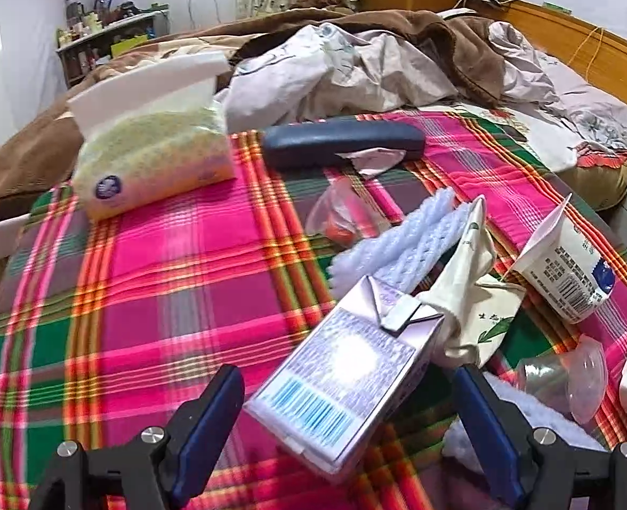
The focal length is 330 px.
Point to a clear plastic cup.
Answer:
(565, 378)

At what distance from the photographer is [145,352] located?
158 millimetres

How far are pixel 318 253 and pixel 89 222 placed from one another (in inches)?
8.07

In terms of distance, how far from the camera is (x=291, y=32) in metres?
0.593

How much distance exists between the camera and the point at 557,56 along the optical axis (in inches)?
39.24

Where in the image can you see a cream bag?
(475, 298)

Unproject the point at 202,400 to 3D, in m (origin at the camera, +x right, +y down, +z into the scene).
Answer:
(-0.034, 0.042, 0.086)

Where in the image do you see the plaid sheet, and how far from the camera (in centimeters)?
(150, 287), 18.9 centimeters

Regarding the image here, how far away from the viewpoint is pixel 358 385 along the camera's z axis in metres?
0.098

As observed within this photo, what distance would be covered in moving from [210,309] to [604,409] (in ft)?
0.795

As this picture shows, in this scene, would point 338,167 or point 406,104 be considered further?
point 406,104

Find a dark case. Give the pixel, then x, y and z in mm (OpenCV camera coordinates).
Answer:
[342, 143], at (22, -93, 264)

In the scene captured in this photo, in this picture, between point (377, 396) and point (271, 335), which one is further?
point (271, 335)

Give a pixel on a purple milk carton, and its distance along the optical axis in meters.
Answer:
[310,405], 0.095 meters

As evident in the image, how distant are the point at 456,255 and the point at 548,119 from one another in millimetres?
1027

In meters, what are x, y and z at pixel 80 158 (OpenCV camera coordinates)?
(-0.196, -0.084, 0.215)

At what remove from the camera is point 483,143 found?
33.0cm

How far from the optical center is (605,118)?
0.670m

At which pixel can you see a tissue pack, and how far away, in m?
(150, 154), 0.222 m

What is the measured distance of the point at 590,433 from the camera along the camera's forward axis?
111mm

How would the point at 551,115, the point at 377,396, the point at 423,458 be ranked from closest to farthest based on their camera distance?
the point at 377,396 → the point at 423,458 → the point at 551,115

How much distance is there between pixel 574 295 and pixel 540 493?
0.476 feet

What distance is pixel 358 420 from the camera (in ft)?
0.298
